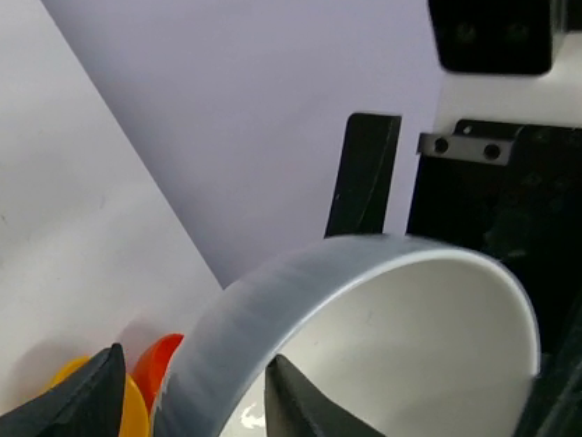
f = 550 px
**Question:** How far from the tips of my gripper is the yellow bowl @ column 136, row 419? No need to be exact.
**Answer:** About 38 cm

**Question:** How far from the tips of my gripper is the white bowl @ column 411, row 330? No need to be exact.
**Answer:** About 7 cm

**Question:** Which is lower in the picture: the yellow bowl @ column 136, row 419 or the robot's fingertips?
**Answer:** The yellow bowl @ column 136, row 419

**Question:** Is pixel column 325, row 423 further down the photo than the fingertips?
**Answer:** Yes

